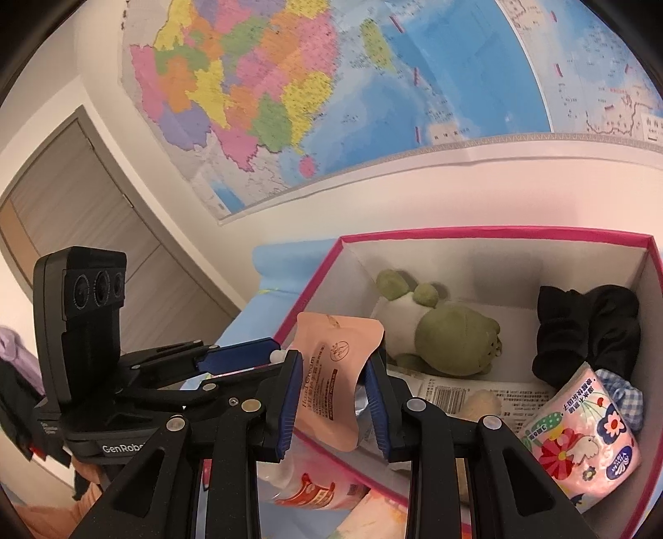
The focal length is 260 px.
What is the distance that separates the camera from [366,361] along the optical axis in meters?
0.105

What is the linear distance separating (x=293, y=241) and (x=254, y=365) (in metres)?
0.346

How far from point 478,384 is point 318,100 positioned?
287mm

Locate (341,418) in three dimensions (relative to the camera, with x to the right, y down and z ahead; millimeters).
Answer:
(4, 55, 102)

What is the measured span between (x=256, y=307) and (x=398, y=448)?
0.471 m

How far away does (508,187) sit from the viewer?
0.161m

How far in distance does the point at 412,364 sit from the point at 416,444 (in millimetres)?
134

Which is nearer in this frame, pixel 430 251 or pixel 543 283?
pixel 543 283

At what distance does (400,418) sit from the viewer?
0.070m

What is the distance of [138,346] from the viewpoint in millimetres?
1079

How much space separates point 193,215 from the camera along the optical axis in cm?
81.8

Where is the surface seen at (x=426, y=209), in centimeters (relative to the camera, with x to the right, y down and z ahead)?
(9.5, -8.3, 23.9)

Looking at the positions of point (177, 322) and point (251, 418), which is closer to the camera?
point (251, 418)

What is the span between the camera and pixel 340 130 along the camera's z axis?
22.1 centimetres

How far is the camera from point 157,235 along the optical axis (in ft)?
3.661

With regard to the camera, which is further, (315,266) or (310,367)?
(315,266)

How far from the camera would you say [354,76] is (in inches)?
6.32

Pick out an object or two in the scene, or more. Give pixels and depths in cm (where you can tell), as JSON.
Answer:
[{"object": "floral tissue pack", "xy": [579, 440]}, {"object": "printed flat packet", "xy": [455, 392], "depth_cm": 16.1}, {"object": "door", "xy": [62, 207]}, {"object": "green plush frog", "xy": [443, 332], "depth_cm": 16.7}]
